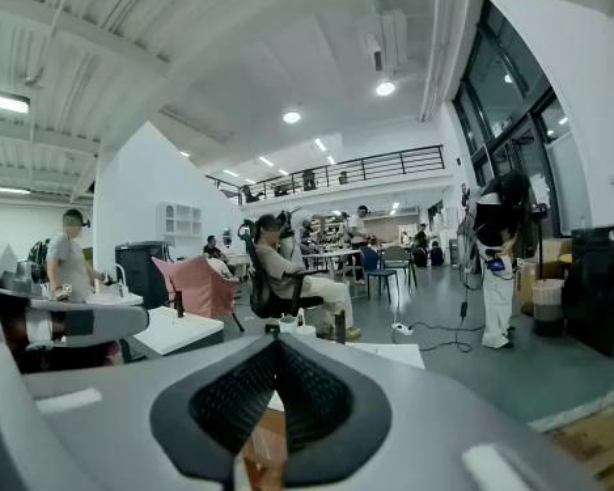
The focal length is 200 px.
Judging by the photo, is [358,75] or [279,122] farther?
[279,122]

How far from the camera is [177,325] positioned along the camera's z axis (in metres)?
0.975

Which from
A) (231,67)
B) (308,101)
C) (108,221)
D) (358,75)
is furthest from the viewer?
(308,101)

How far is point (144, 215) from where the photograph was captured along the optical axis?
2728 mm

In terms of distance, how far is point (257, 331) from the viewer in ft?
6.501

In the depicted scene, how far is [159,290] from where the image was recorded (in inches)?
77.85

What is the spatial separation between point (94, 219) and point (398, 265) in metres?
4.526

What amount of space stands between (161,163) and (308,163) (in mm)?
6399

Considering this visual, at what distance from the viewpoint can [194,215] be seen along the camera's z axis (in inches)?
149.23

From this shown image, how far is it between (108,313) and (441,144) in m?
7.221

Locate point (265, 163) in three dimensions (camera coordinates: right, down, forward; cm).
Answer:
(-183.5, -373.8, 837.7)

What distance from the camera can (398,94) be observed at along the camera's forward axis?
4.789 metres

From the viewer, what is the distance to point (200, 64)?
106.5 cm

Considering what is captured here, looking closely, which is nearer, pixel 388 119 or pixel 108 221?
pixel 108 221

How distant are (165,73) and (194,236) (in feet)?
10.580

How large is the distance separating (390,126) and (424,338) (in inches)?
254.79

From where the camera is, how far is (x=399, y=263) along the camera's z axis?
10.902 ft

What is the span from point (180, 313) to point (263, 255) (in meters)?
0.743

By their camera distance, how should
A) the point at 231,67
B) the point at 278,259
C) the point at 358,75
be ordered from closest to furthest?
1. the point at 278,259
2. the point at 231,67
3. the point at 358,75

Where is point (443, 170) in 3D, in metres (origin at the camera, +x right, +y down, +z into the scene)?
(3.981, -2.076, 5.059)

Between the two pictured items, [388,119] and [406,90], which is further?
[388,119]

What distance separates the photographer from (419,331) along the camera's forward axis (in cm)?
173.7

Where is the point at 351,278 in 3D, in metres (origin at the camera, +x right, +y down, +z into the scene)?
(1.016, 0.743, 4.501)
